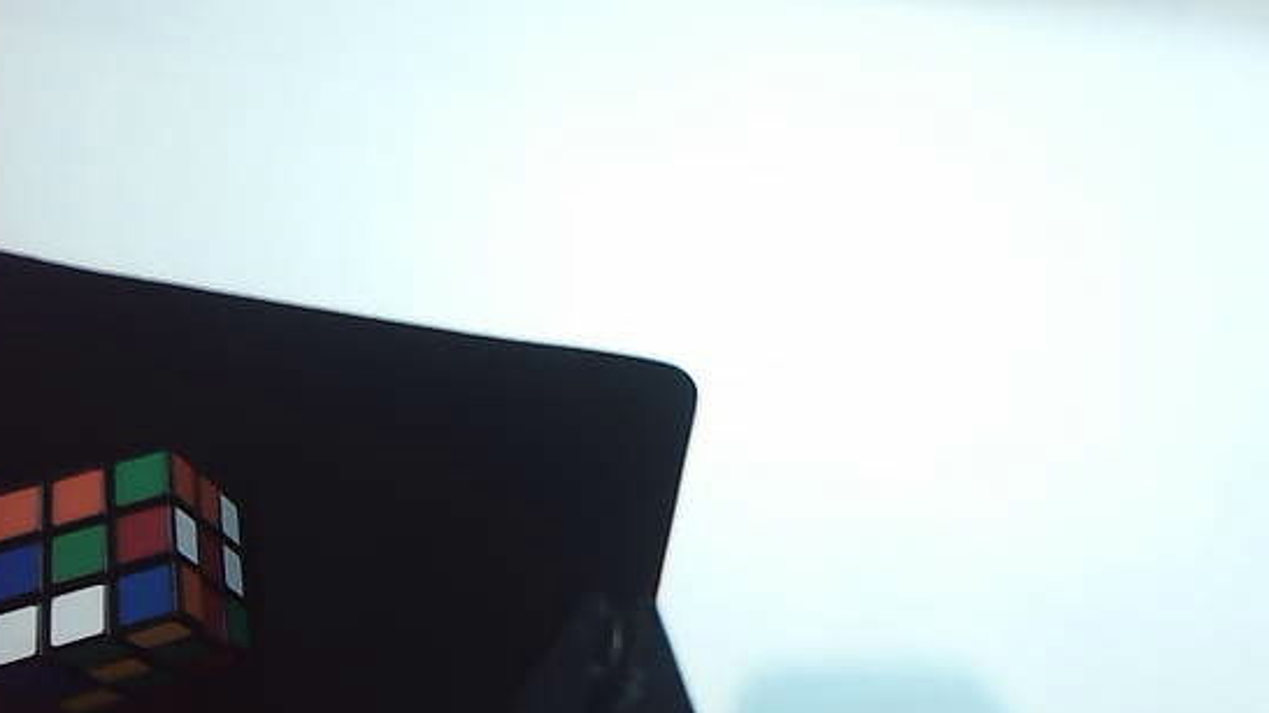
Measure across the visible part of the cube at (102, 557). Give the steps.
Real span ≈ 7.7 cm
Opposite edges: (82, 471), (134, 695)
Span in the image = sqrt((134 - 82)^2 + (695 - 471)^2) = 230 px
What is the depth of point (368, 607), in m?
0.37
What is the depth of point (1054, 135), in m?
0.49
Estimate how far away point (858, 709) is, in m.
0.35
